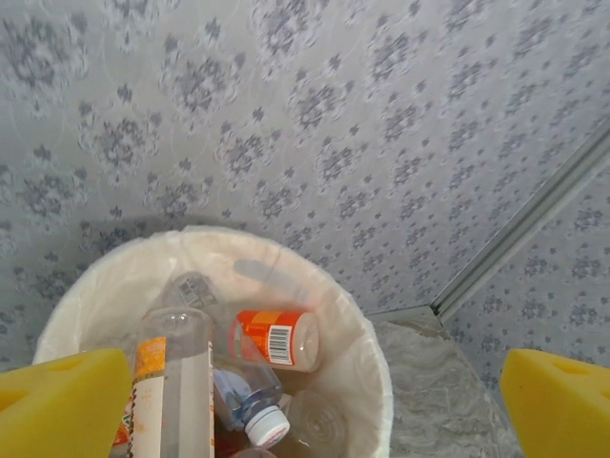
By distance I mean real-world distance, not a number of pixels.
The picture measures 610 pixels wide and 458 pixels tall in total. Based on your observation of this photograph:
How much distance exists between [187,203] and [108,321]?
0.141 m

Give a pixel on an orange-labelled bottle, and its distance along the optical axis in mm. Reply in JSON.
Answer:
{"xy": [276, 339], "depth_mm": 367}

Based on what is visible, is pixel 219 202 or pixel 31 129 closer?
pixel 31 129

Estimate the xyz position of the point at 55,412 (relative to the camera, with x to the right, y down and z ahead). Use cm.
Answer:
(-4.7, 3.4, 6.9)

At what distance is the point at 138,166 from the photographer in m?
0.349

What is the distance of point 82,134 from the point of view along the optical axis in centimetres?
30.8

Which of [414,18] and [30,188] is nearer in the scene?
[30,188]

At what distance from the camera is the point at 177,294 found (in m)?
0.381

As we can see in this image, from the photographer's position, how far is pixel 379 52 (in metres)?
0.360

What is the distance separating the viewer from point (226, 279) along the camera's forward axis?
407 millimetres

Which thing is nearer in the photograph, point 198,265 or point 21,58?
point 21,58

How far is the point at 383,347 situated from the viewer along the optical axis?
74.3 centimetres

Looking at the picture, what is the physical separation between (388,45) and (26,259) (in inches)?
16.46

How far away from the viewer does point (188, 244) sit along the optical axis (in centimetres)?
35.2

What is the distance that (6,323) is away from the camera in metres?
0.428

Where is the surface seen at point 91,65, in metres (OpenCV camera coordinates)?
(-0.162, -0.122, 0.275)

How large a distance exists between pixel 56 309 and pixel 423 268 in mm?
639

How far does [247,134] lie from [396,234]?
1.104ft
